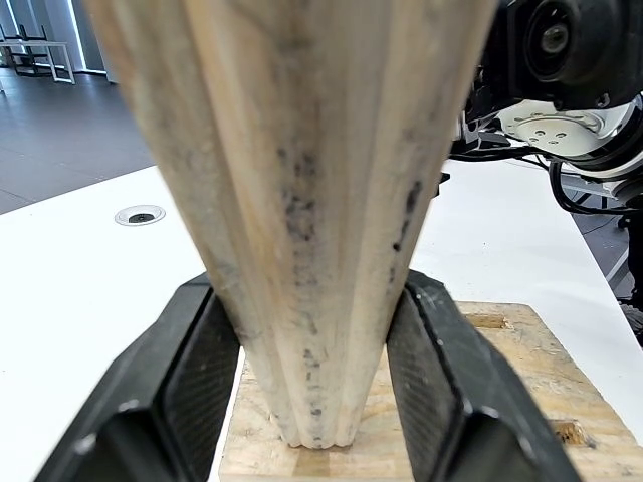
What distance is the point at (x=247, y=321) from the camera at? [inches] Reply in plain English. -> The z-distance from the camera to the point at (x=247, y=321) is 3.0 in.
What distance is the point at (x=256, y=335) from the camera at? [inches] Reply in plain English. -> The z-distance from the camera to the point at (x=256, y=335) is 3.1 in.
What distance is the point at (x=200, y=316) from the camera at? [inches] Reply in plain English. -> The z-distance from the camera to the point at (x=200, y=316) is 2.6 in.
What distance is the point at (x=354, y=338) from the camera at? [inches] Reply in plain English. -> The z-distance from the camera to the point at (x=354, y=338) is 3.1 in.
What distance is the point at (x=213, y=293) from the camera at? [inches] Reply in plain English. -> The z-distance from the camera to the point at (x=213, y=293) is 2.8 in.
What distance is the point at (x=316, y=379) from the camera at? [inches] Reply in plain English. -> The z-distance from the camera to the point at (x=316, y=379) is 3.5 in.
